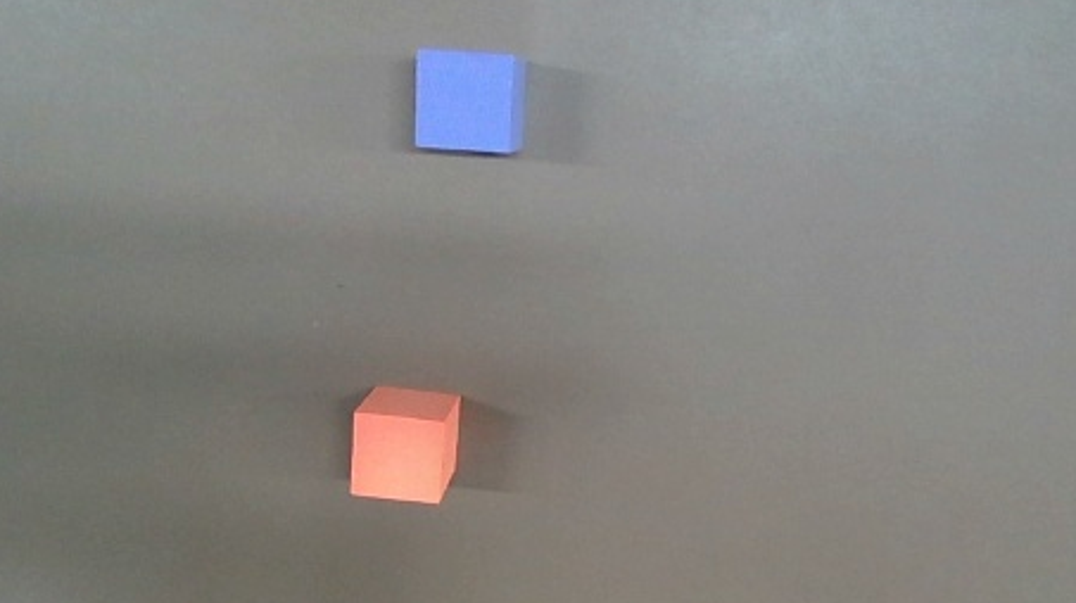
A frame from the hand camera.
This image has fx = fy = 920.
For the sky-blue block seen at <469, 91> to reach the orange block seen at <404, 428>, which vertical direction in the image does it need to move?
down
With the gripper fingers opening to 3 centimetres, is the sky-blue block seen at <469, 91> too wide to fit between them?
yes
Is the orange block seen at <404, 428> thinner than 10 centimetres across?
yes
